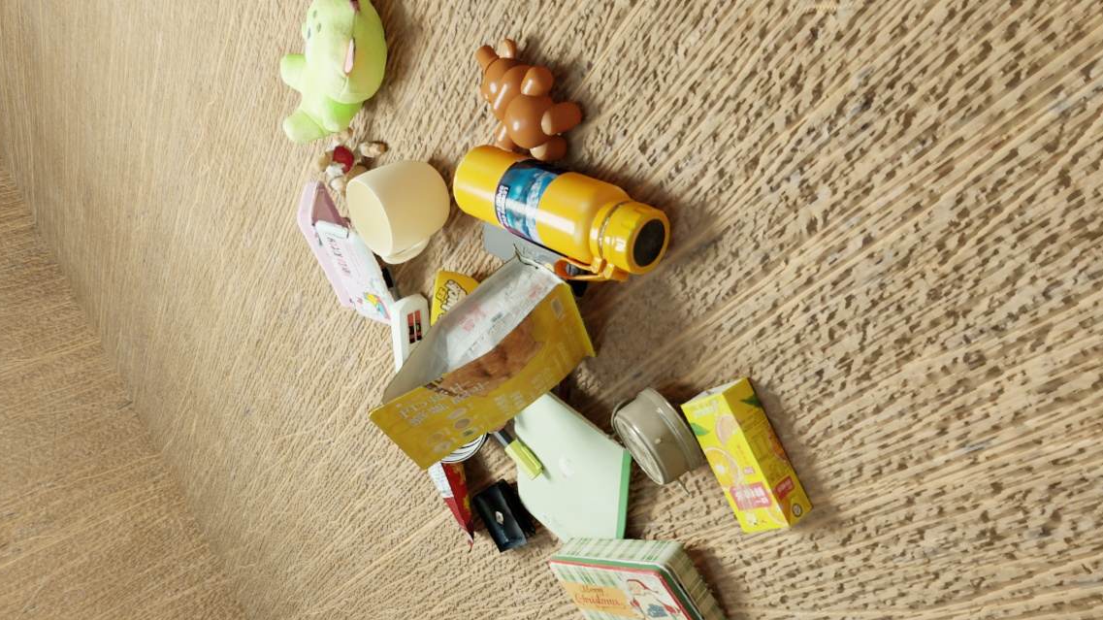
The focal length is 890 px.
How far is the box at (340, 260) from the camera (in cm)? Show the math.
Opposite edges: (300, 200), (389, 323)
Real span parallel to the image plane ≈ 20.0 cm
Span in the image = √((389 − 300)² + (323 − 200)²) = 152 px
Depth = focal length × real span / span in the image = 890 × 20.0 / 152 = 117.1 cm
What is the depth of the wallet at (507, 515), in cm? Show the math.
Opposite edges: (488, 486), (522, 545)
Real span parallel to the image plane ≈ 9.3 cm
Span in the image = √((522 − 488)² + (545 − 486)²) = 68 px
Depth = focal length × real span / span in the image = 890 × 9.3 / 68 = 121.7 cm
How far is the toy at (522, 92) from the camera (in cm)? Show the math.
Opposite edges: (510, 39), (510, 151)
Real span parallel to the image plane ≈ 10.9 cm
Span in the image = 151 − 39 = 112 px
Depth = focal length × real span / span in the image = 890 × 10.9 / 112 = 86.6 cm
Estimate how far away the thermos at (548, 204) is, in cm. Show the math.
Opposite edges: (452, 185), (663, 256)
Real span parallel to the image plane ≈ 21.5 cm
Span in the image = √((663 − 452)² + (256 − 185)²) = 223 px
Depth = focal length × real span / span in the image = 890 × 21.5 / 223 = 85.8 cm
